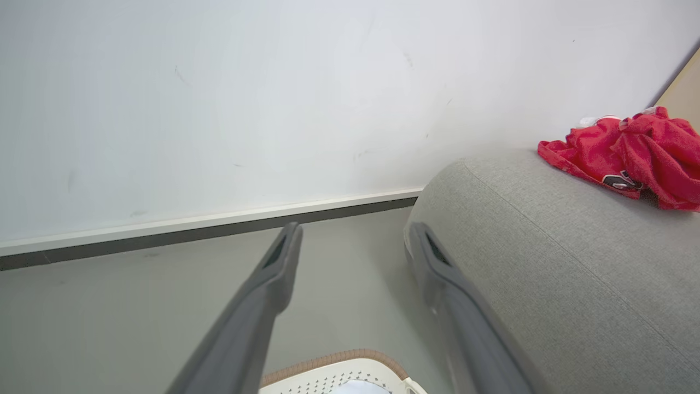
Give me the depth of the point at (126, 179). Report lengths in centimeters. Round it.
The camera's distance to the point at (126, 179) comes out to 49 centimetres.

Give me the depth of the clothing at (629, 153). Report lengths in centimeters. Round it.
The camera's distance to the clothing at (629, 153) comes out to 38 centimetres.

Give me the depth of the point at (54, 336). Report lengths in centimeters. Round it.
The camera's distance to the point at (54, 336) comes out to 43 centimetres.

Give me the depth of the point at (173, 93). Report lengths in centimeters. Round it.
The camera's distance to the point at (173, 93) comes out to 44 centimetres.

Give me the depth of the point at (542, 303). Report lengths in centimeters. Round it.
The camera's distance to the point at (542, 303) comes out to 35 centimetres.

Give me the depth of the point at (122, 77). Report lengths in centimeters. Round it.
The camera's distance to the point at (122, 77) comes out to 39 centimetres.

